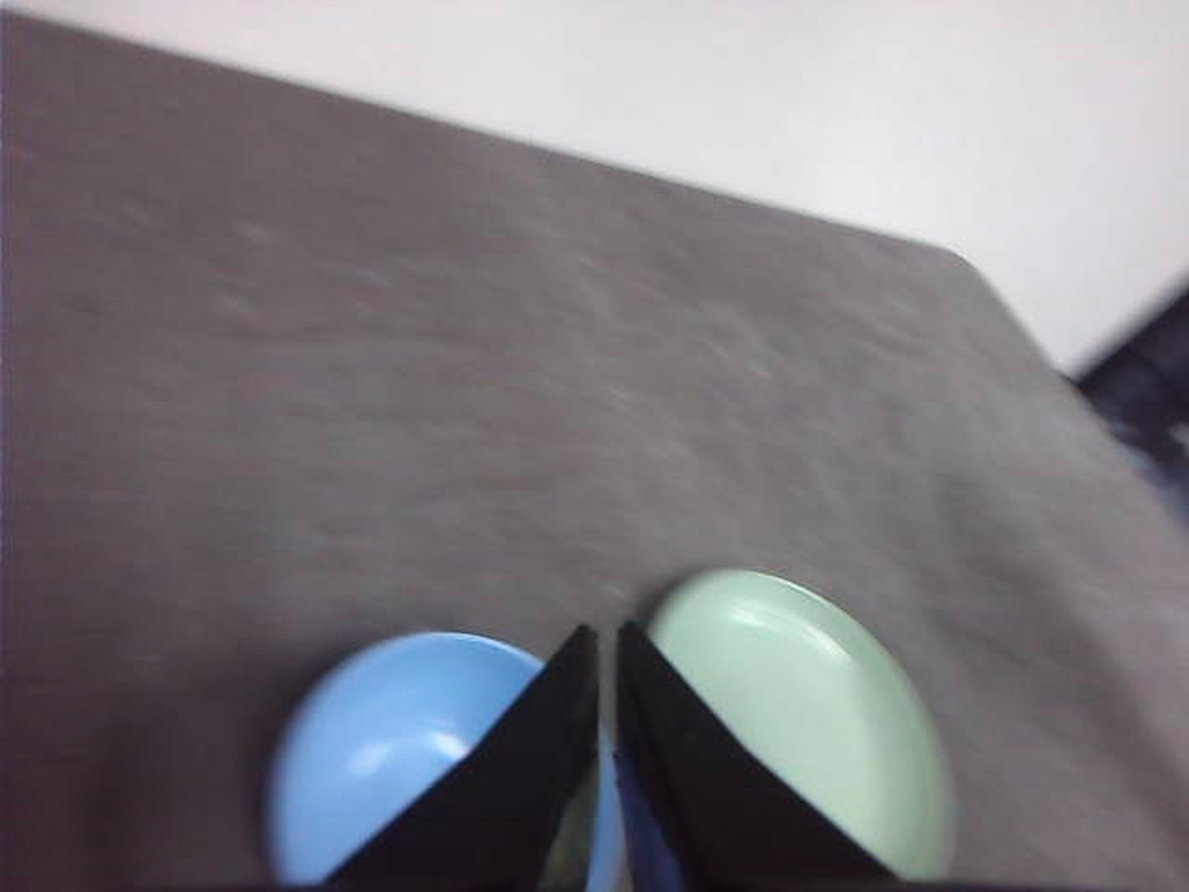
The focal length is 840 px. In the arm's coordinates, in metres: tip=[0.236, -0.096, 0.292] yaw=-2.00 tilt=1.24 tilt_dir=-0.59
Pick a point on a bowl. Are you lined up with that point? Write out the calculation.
Bowl: pixel (379, 755)
Spot straight below the gripper: below the picture
Offset right in the picture: about 0.007 m
Offset up in the picture: about 0.113 m
Picture right, in the arm's axes = (cos(yaw), sin(yaw)) = (cos(-2.00), sin(-2.00)) = (-0.416, -0.909)
Picture up, in the arm's axes = (-sin(yaw), cos(yaw)) = (0.909, -0.416)
Move = offset right * picture right + offset up * picture up = 0.007 * (-0.416, -0.909) + 0.113 * (0.909, -0.416) = (0.100, -0.053) m
Target = tip + move = (0.236, -0.096) + (0.100, -0.053) = (0.336, -0.149) m
Length of the move = sqrt(0.100^2 + (-0.053)^2) = 0.113 m
Lined up (within 0.02 m)? 0.113 >= 0.02, so no
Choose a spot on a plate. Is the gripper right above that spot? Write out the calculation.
Plate: pixel (801, 718)
Spot straight below the gripper: below the picture
Offset right in the picture: about 0.249 m
Offset up in the picture: about 0.198 m
Picture right, in the arm's axes = (cos(yaw), sin(yaw)) = (cos(-2.00), sin(-2.00)) = (-0.416, -0.909)
Picture up, in the arm's axes = (-sin(yaw), cos(yaw)) = (0.909, -0.416)
Move = offset right * picture right + offset up * picture up = 0.249 * (-0.416, -0.909) + 0.198 * (0.909, -0.416) = (0.076, -0.309) m
Target = tip + move = (0.236, -0.096) + (0.076, -0.309) = (0.312, -0.405) m
Length of the move = sqrt(0.076^2 + (-0.309)^2) = 0.318 m
Lined up (within 0.02 m)? 0.318 >= 0.02, so no
